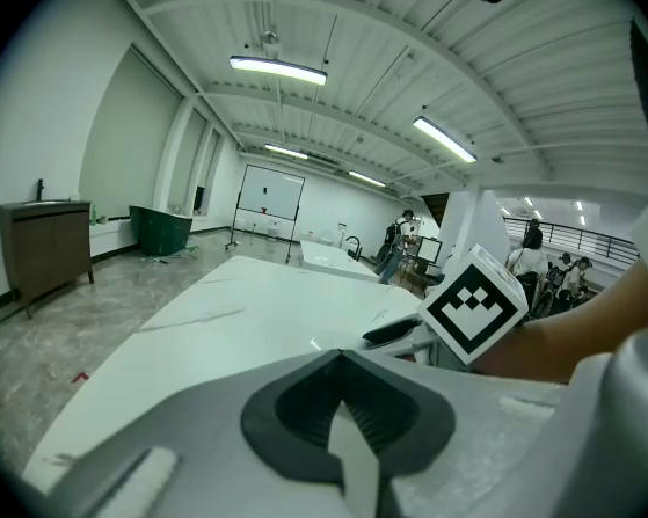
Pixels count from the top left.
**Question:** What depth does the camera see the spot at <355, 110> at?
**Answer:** 7.9 feet

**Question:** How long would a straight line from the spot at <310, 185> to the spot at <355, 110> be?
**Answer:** 8.8 feet

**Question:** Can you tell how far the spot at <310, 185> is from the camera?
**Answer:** 16.1 feet

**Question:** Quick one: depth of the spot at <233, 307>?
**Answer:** 1.1 feet

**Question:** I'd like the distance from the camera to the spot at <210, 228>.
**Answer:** 14.6 feet

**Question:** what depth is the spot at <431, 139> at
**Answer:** 7.9 feet

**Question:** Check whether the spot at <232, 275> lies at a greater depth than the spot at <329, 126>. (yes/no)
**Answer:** no

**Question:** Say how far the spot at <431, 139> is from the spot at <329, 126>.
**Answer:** 6.7 feet

